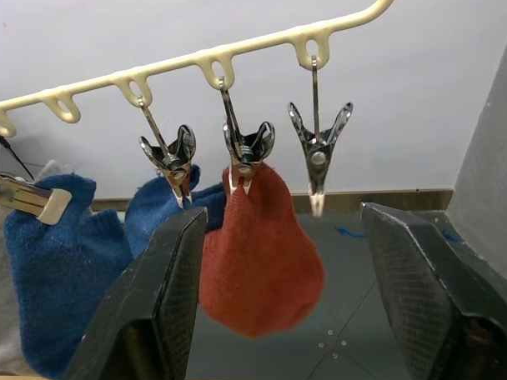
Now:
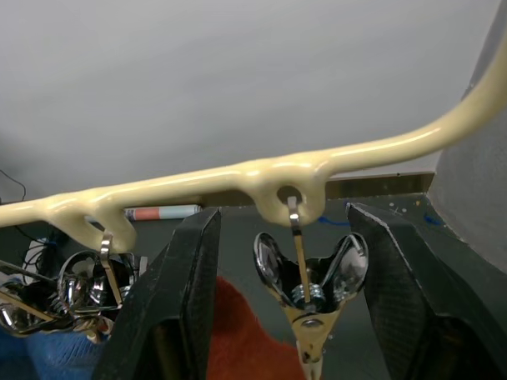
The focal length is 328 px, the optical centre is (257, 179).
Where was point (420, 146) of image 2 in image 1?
moved
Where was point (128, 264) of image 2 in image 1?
on the gripper
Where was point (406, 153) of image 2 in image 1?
moved
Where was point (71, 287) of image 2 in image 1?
moved
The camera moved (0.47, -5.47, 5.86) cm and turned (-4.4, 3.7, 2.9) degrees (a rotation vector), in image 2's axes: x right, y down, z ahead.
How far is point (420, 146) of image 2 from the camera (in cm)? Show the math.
Same point in image 1: it moved, so can't triangulate
Depth by eye ≈ 8.8 cm
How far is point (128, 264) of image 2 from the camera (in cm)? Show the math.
Same point in image 1: it moves with the camera, so can't triangulate
Depth by eye ≈ 10.6 cm
